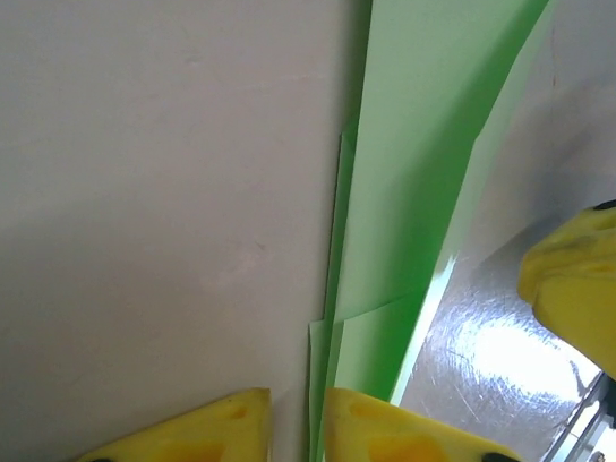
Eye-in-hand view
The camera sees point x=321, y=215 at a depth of 10 cm.
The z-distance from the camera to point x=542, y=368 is 21 cm.
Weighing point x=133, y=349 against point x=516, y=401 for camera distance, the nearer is point x=133, y=349.
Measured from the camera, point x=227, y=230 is 8 cm away.
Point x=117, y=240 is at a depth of 7 cm.
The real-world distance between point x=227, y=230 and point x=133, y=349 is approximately 3 cm.
